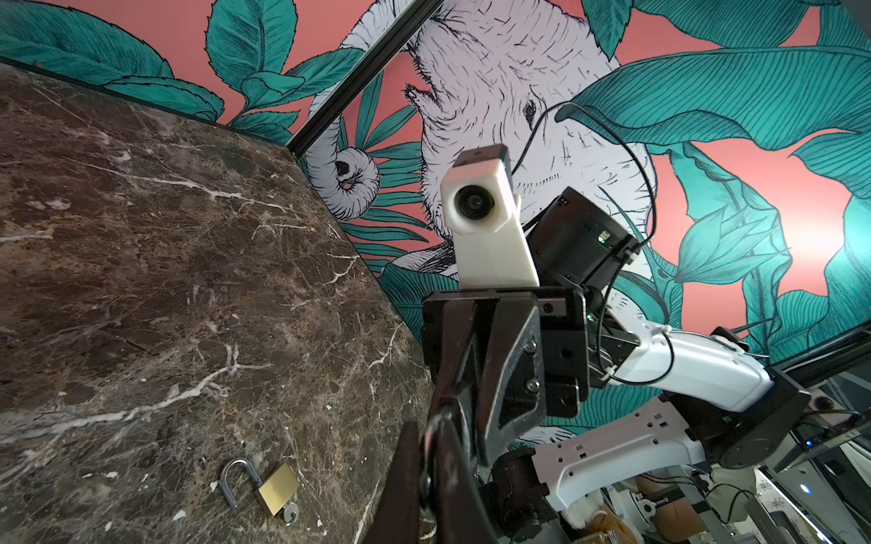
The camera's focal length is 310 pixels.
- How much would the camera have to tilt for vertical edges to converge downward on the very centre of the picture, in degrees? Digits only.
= 74
